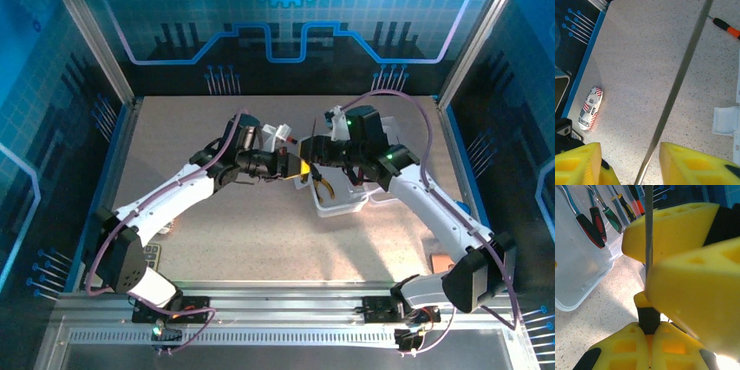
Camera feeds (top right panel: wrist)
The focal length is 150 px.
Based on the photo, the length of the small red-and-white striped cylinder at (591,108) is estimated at 16 centimeters.
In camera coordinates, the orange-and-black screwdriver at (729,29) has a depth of 32 centimeters.
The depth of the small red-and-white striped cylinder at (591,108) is 53 centimeters.
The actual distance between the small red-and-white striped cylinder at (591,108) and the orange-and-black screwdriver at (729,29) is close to 45 centimeters.
